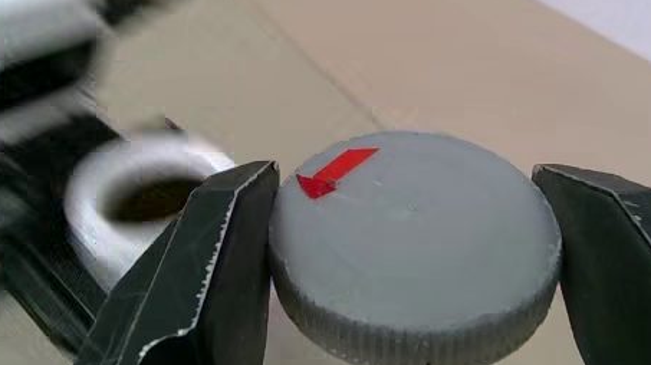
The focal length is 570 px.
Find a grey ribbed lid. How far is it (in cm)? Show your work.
Position in the image: (418, 265)
Endpoints: (270, 254), (559, 254)
Span in the image = 559 - 270 = 289 px
True span ≈ 4.4 cm
Depth = focal length · true span / span in the image = 570 · 4.4 / 289 = 8.7 cm
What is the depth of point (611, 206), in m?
0.077
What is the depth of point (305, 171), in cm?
10.4
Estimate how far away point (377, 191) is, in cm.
9.8
